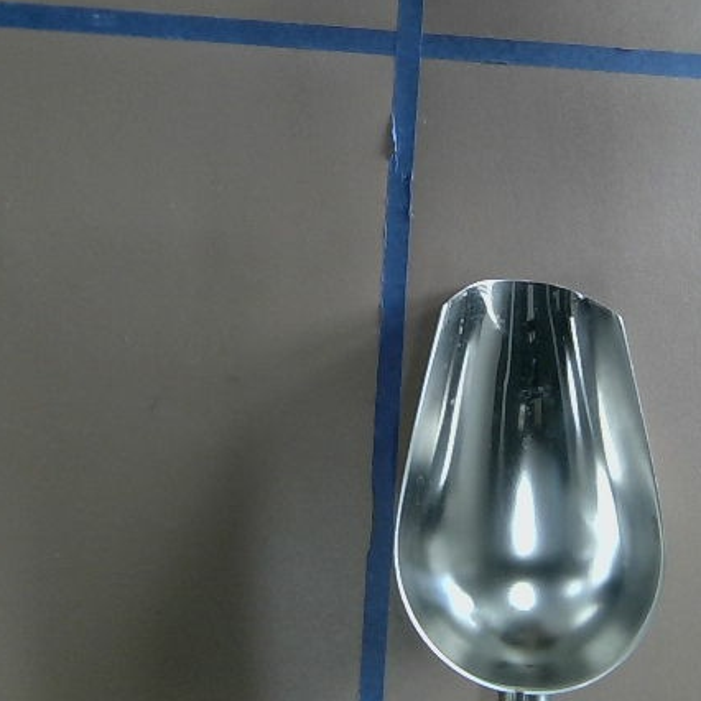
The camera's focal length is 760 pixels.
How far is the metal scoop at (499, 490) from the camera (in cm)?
30.0
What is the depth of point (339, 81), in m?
0.304
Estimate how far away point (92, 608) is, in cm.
30.1
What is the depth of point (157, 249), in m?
0.300
